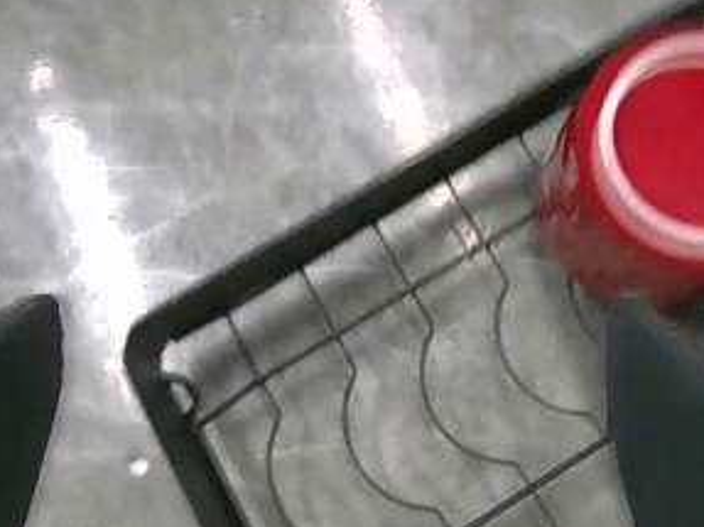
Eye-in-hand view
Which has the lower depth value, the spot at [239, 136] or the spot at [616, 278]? the spot at [616, 278]
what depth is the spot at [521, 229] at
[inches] Approximately 16.5 inches.
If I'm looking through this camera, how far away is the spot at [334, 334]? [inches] 16.0 inches or so.
